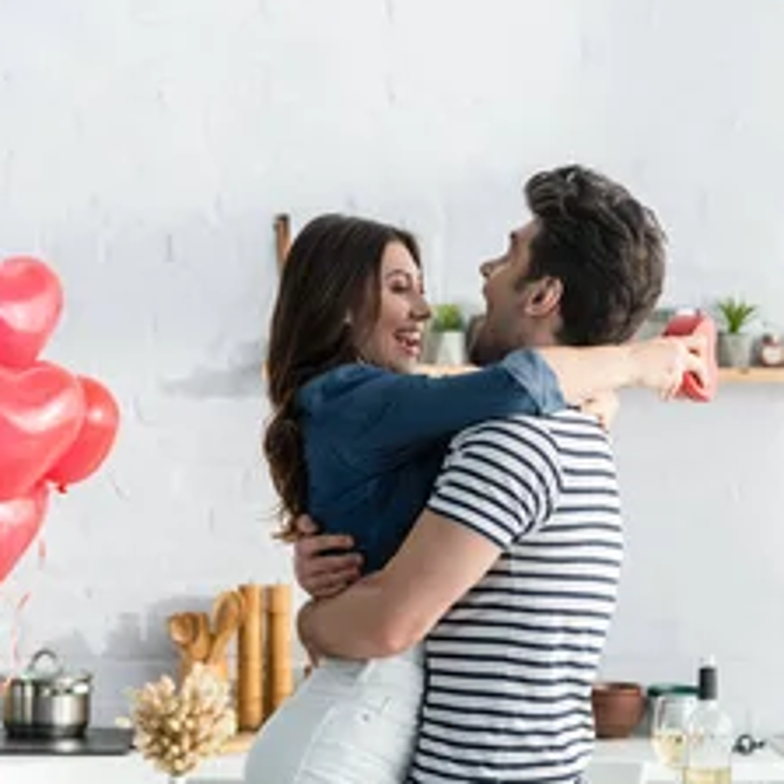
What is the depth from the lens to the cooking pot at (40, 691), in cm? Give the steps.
Opposite edges: (46, 649), (46, 743)
Physical span parallel to the image plane ≈ 17.5 cm
Span in the image = 743 − 649 = 94 px
Focal length ≈ 3310 px
Depth = focal length × physical span / span in the image = 3310 × 17.5 / 94 = 616.2 cm
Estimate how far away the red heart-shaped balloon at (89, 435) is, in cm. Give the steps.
Opposite edges: (99, 382), (63, 493)
Physical span parallel to the image plane ≈ 18.4 cm
Span in the image = √((99 − 63)² + (493 − 382)²) = 117 px
Depth = focal length × physical span / span in the image = 3310 × 18.4 / 117 = 520.5 cm
